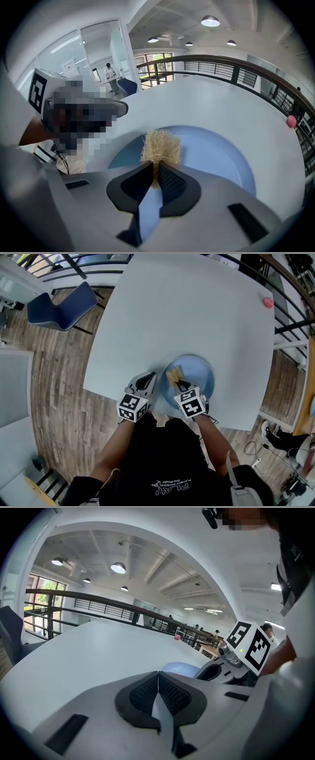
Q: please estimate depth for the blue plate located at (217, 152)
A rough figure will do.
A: 117 millimetres from the camera.
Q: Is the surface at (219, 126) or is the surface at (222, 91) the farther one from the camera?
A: The surface at (222, 91) is further.
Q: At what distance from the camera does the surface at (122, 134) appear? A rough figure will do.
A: Approximately 212 millimetres.
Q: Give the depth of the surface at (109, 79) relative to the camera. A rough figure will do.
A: Roughly 3026 millimetres.
